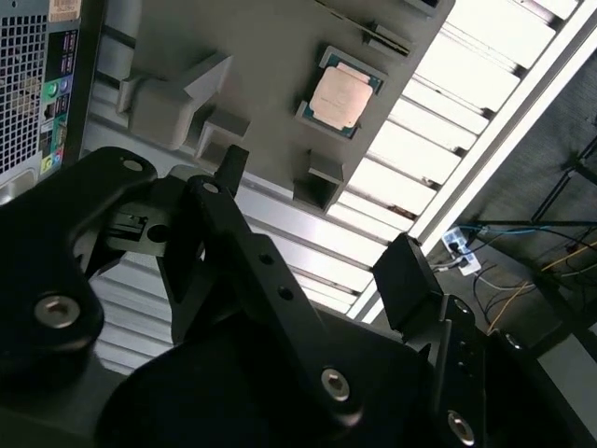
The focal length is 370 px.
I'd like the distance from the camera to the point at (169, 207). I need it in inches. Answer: 4.0 inches
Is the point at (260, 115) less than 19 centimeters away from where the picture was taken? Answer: no
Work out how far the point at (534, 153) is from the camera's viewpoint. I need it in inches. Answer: 46.5 inches
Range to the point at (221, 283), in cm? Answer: 9.0 centimeters
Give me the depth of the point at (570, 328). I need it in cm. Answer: 121.1 centimeters
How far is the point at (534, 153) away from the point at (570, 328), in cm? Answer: 59.1 centimeters
